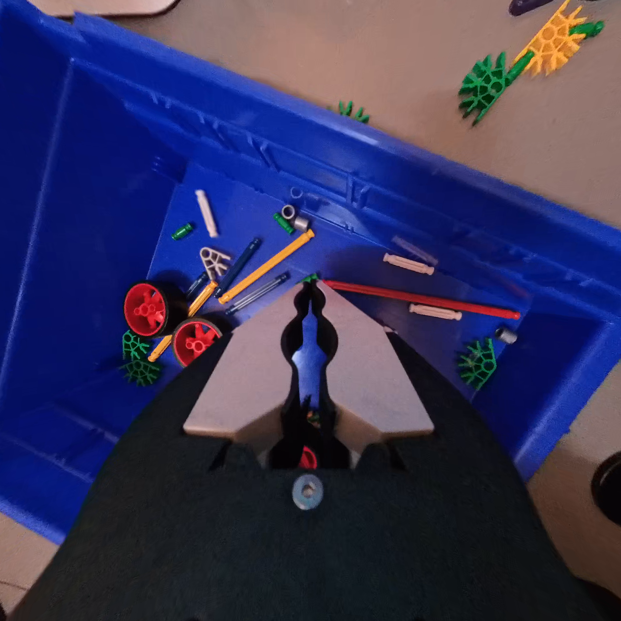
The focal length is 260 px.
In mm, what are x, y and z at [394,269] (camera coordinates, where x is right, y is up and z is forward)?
(58, 29, 181)

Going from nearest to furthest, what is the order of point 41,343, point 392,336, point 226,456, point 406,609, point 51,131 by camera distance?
point 406,609, point 226,456, point 392,336, point 51,131, point 41,343

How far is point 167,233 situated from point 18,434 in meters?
0.152

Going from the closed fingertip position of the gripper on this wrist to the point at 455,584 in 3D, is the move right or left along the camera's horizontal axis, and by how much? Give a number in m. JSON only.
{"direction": "right", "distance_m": 0.021}

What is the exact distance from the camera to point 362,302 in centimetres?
18.7

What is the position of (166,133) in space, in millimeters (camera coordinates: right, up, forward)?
(-84, 103, 152)

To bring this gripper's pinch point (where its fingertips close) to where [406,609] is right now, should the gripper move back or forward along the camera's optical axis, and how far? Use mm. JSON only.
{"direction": "back", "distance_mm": 115}

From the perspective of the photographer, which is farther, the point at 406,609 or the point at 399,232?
the point at 399,232

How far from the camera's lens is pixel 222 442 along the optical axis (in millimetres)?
61

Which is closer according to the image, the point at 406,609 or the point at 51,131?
the point at 406,609

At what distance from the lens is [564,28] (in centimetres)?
14.7

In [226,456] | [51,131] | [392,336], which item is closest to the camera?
[226,456]

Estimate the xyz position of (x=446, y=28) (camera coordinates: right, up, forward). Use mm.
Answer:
(83, 172, 159)

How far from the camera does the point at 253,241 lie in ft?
0.608

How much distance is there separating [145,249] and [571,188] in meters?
0.289

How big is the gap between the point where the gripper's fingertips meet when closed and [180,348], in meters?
0.114

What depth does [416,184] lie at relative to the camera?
0.298ft

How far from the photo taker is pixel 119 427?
181 millimetres

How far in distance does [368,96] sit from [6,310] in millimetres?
242

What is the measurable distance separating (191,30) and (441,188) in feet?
0.710

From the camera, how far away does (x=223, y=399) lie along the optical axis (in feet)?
0.233

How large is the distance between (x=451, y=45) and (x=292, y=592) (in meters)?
0.254

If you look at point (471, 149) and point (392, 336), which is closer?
point (392, 336)

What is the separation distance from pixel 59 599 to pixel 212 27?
273 mm

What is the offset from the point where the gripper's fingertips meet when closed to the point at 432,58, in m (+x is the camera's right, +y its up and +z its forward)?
(0.076, 0.141, 0.010)

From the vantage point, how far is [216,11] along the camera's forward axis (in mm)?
175

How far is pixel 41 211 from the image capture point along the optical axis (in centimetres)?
12.8
